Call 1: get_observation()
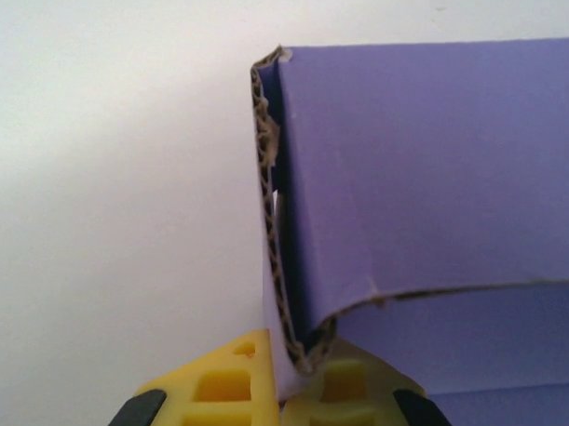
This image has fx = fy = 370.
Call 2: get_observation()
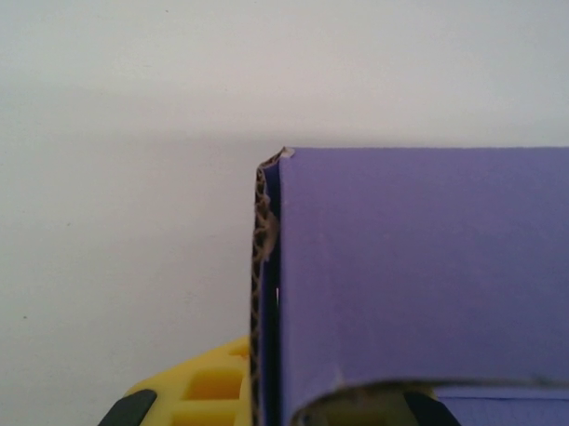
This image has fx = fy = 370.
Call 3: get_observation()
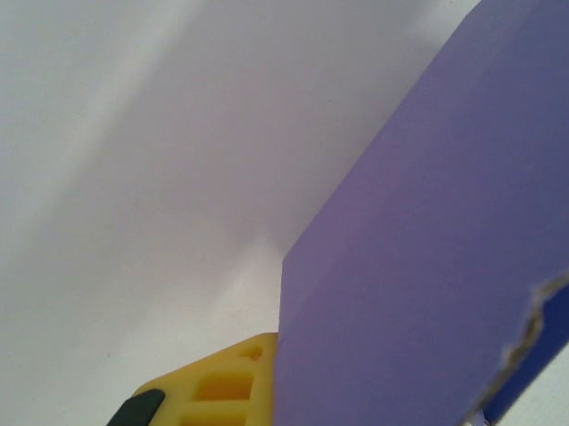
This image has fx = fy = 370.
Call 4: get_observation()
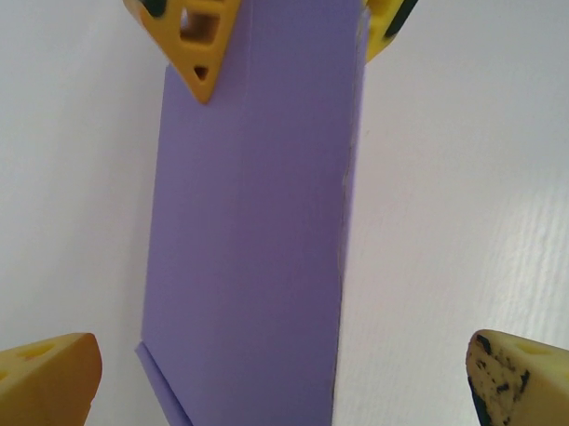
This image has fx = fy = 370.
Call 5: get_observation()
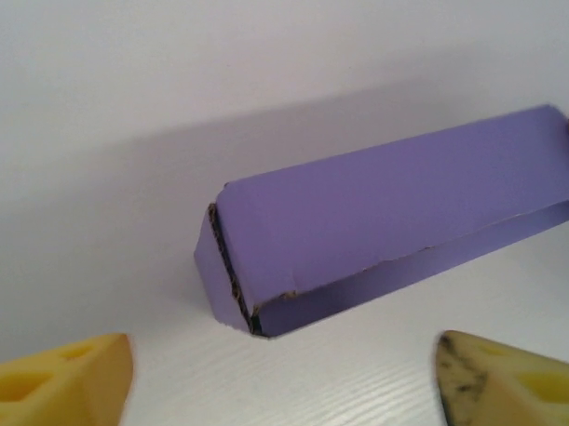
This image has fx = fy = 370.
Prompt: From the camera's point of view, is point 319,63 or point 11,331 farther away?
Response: Point 319,63

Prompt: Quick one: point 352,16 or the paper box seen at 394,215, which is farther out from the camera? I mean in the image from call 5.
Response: Point 352,16

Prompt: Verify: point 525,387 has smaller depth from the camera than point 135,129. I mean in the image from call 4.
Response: Yep

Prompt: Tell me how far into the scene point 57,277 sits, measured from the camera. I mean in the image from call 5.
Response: About 17.8 cm

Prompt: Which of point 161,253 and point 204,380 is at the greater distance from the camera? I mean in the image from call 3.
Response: Point 161,253

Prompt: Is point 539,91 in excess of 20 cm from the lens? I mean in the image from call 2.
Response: Yep

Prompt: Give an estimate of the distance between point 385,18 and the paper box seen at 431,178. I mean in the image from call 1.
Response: About 20.8 cm

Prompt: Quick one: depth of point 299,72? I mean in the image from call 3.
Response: About 20.7 cm

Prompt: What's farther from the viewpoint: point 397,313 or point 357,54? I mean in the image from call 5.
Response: Point 357,54

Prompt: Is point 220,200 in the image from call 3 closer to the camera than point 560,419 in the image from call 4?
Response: Nope

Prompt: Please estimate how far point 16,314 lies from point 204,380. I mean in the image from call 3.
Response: About 20.8 cm

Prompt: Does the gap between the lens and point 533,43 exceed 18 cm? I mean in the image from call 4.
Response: Yep

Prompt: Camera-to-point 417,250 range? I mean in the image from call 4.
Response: About 23.8 cm

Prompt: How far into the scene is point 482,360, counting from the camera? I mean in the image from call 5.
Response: About 7.3 cm

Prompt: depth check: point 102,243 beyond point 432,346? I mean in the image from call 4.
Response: Yep

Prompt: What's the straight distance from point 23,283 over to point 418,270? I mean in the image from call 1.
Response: About 14.5 cm

